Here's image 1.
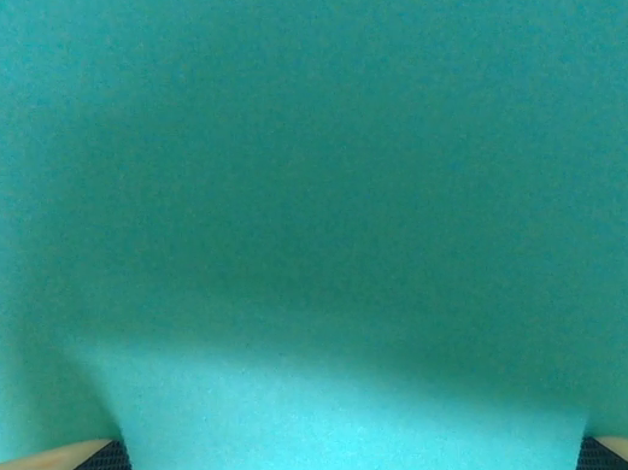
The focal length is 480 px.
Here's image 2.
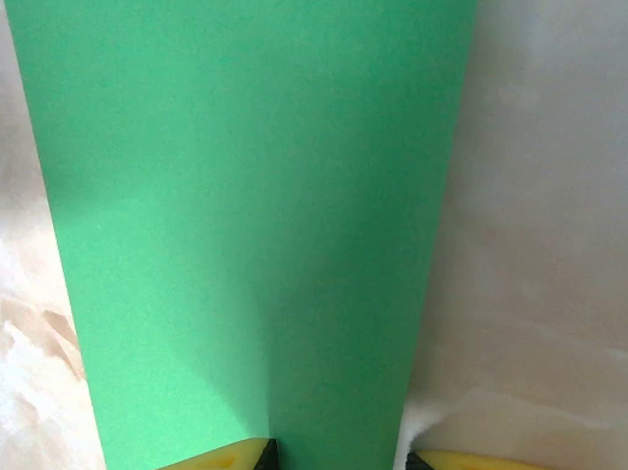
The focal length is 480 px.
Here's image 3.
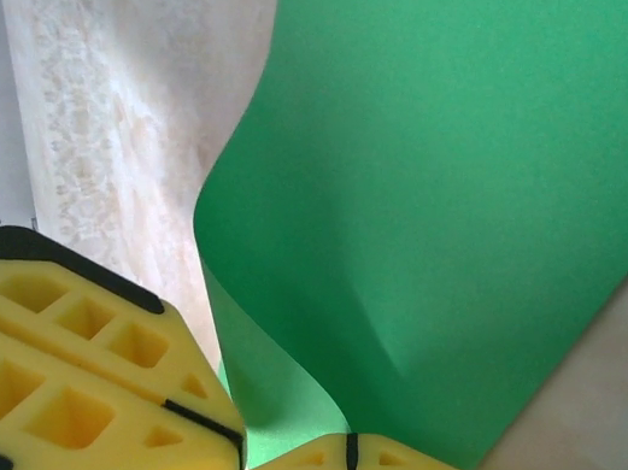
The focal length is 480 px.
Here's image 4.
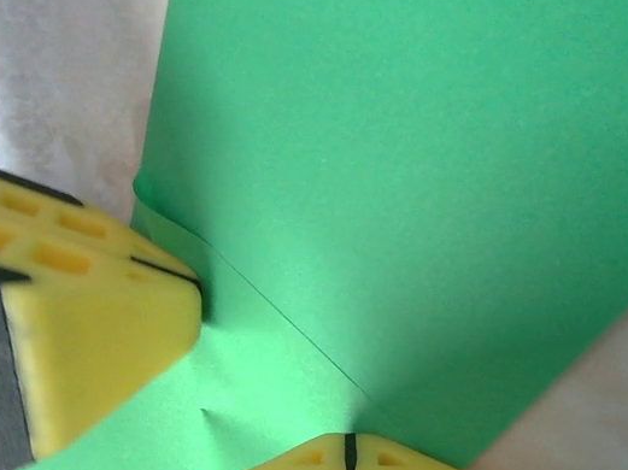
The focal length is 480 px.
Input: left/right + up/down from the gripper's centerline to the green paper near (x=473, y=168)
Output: The move is 1.6 cm to the right and 5.8 cm up.
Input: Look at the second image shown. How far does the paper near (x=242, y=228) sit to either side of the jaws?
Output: Probably 1.9 cm to the left.
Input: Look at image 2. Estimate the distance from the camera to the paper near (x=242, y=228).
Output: Its depth is about 8.0 cm.
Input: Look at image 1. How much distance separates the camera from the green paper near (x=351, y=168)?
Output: Its depth is about 7.1 cm.
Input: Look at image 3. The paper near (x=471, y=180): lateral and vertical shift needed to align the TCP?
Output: Adjust 1.9 cm to the right and 5.4 cm up.
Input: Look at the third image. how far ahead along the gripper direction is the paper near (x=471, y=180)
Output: About 0.7 cm along the axis.
